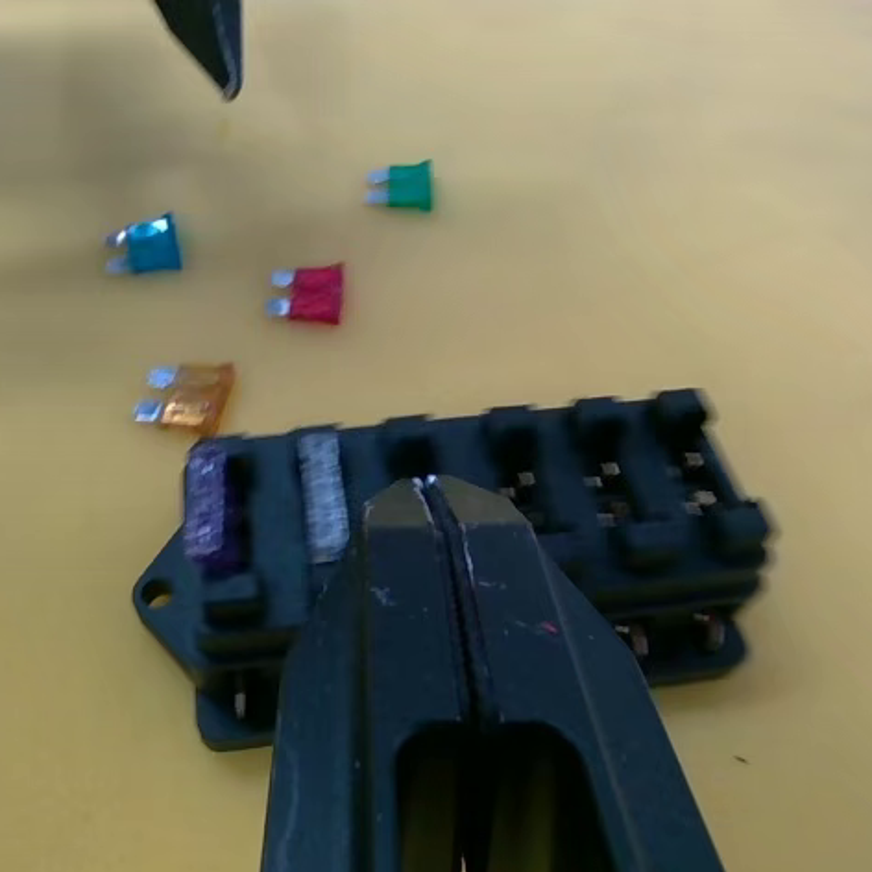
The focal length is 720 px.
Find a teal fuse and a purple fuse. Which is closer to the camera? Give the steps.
Teal fuse: pixel (394, 185), depth ≈ 21.3 cm
Purple fuse: pixel (209, 503), depth ≈ 12.4 cm
Comparison: 12.4 < 21.3
Closer to the camera: purple fuse
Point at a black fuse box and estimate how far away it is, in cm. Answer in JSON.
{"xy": [629, 497], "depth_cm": 13.0}
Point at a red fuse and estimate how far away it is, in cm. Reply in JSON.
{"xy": [316, 287], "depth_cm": 19.1}
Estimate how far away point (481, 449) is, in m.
0.13
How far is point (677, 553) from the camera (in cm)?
12.1
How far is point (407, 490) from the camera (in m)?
0.09
